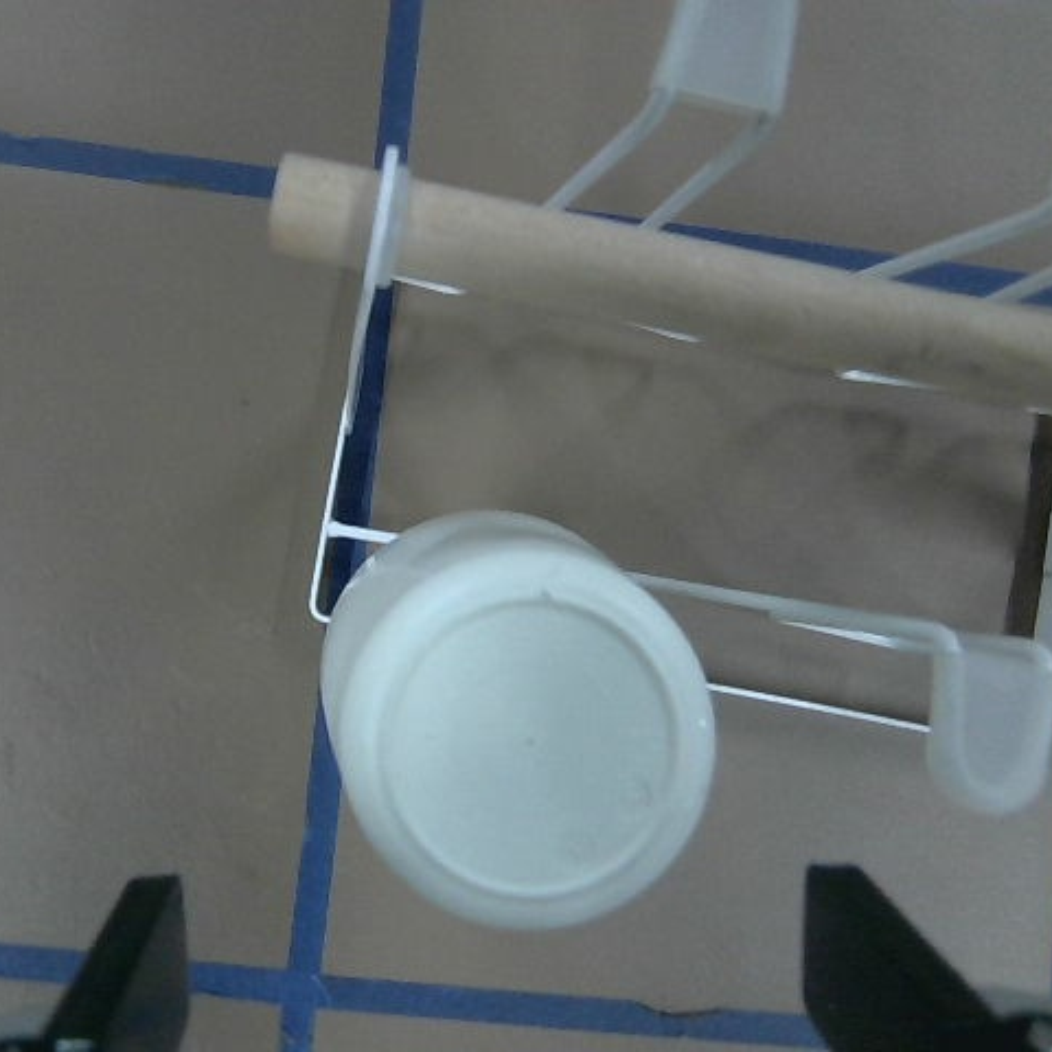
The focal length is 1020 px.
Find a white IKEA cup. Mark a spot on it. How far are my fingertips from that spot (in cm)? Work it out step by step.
Where the fingertips would meet: pixel (487, 893), depth ≈ 16.0 cm
White IKEA cup: pixel (522, 717), depth ≈ 15.1 cm
Forward = object depth − fingertip depth = 15.1 − 16.0 = -0.9 cm
Right of the fingertips ≈ 0.5 cm
Down from the fingertips ≈ -2.9 cm
Total distance = √(forward² + right² + down²) = √((-0.9)² + 0.5² + (-2.9)²) = 3.1 cm
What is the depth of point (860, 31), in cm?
32.5
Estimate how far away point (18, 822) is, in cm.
29.8
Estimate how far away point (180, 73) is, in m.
0.311
